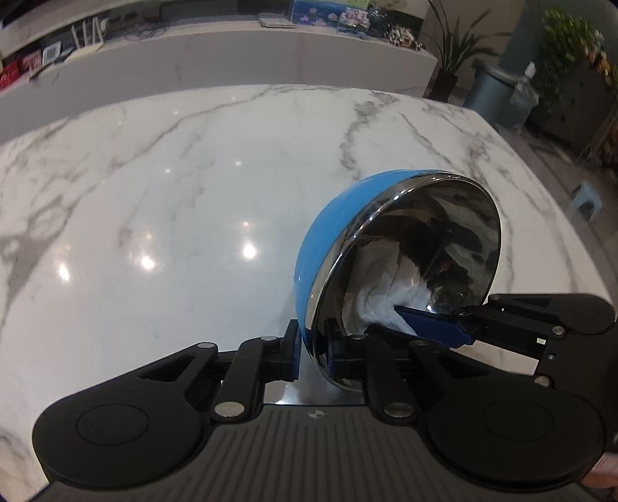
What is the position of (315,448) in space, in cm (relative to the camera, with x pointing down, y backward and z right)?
(3.8, -4.8, 0.0)

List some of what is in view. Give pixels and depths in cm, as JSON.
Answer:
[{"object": "bowl", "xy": [409, 246], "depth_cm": 17.2}, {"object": "grey bin", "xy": [491, 92], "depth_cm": 125.9}, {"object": "white marble table", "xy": [173, 193], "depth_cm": 24.2}]

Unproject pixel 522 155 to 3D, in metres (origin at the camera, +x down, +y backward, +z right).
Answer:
(-0.658, -1.427, 1.343)

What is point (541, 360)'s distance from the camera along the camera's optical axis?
9.4cm

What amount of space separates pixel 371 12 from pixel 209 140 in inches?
56.85

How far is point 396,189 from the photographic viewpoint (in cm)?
10.6

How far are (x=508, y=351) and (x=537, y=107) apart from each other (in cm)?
262.8

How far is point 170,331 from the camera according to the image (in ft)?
0.57

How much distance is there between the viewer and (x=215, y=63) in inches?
40.38

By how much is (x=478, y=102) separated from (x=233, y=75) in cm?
139.9

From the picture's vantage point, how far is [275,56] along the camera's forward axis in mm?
1079

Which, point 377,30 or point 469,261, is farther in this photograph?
point 377,30

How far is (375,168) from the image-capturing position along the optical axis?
1.017 ft

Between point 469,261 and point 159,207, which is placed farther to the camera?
point 159,207

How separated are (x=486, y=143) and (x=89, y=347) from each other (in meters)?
0.62

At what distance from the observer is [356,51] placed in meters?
1.12

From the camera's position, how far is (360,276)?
162 millimetres
